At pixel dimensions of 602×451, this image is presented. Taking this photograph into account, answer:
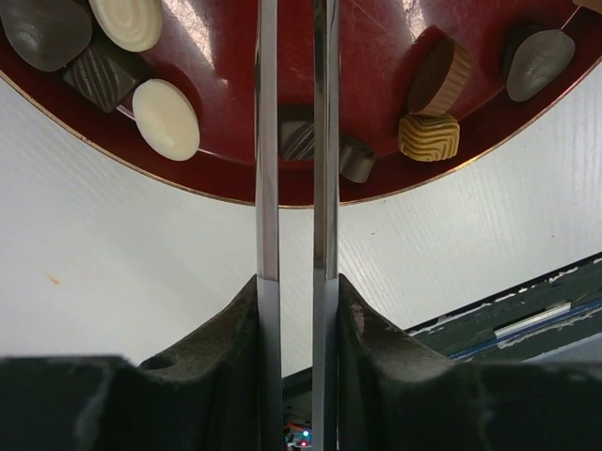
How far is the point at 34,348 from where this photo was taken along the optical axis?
310mm

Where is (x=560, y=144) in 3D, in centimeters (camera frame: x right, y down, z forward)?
(16.0, -5.0, 24.8)

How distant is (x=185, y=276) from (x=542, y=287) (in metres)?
0.29

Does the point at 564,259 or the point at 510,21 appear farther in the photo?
the point at 564,259

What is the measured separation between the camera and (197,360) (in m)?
0.07

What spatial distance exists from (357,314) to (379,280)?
0.21m

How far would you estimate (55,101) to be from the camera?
0.570 ft

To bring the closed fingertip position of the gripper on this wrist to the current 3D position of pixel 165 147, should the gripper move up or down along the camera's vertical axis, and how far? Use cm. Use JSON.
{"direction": "up", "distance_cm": 5.7}

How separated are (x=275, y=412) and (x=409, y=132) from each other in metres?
0.15

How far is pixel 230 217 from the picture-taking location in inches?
9.99

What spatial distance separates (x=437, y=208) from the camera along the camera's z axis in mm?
268

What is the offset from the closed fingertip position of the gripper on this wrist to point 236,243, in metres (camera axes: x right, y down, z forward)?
(-0.042, -0.007, 0.119)

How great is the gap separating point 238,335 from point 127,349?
0.916ft

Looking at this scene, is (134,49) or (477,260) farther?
(477,260)

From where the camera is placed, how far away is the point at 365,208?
26.2 centimetres

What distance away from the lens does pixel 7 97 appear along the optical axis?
0.631ft

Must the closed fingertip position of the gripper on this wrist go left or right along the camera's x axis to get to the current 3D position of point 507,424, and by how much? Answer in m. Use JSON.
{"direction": "right", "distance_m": 0.016}

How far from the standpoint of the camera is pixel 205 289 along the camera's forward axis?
0.29 meters

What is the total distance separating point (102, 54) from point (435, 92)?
14.6cm

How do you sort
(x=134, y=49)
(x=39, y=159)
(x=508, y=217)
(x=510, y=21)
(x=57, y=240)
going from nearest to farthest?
(x=134, y=49) < (x=510, y=21) < (x=39, y=159) < (x=57, y=240) < (x=508, y=217)

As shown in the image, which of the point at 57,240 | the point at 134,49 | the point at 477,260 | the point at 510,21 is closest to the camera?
the point at 134,49

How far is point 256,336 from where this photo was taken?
0.09 meters

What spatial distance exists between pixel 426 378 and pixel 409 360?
1.35 inches

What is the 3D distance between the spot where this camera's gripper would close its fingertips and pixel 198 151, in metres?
0.10

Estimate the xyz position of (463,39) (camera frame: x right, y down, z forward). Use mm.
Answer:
(79, -91, 197)

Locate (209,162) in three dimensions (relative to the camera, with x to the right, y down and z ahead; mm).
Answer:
(-49, -34, 218)

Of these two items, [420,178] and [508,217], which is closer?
[420,178]
